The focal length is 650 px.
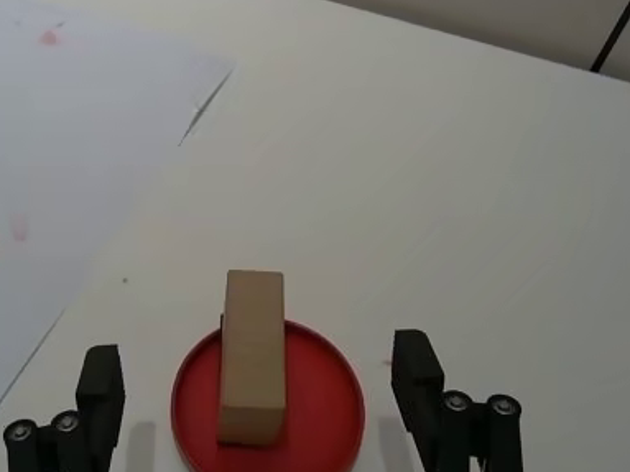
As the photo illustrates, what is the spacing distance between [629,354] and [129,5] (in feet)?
0.968

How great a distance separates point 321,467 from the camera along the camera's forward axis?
0.213 meters

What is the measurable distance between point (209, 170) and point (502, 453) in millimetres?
179

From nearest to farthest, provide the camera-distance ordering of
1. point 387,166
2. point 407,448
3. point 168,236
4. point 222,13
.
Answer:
point 407,448 < point 168,236 < point 387,166 < point 222,13

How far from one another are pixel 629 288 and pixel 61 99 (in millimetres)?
267

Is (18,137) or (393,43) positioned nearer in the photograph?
(18,137)

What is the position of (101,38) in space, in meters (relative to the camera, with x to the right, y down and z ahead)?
(-0.112, -0.103, 0.323)

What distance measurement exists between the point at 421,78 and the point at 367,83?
3.2cm

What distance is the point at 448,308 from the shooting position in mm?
269

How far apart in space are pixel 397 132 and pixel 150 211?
0.128 meters

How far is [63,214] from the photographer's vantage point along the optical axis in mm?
260

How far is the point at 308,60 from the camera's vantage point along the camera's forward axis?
0.341 metres

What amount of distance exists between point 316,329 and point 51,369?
0.322 feet

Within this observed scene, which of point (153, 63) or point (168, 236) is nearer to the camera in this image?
point (168, 236)

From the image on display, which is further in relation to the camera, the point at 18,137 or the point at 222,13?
the point at 222,13

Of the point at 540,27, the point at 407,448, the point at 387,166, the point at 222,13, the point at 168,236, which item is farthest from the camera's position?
the point at 540,27

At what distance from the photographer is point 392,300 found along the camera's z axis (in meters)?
0.266

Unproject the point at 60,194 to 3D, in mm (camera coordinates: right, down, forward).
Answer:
(-108, -17, 264)

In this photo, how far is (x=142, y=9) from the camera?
34.4 centimetres

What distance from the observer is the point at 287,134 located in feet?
1.008

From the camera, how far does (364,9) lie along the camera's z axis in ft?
1.343

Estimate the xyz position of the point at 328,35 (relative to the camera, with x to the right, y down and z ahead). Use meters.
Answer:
(0.007, -0.112, 0.357)

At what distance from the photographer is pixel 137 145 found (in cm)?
28.6
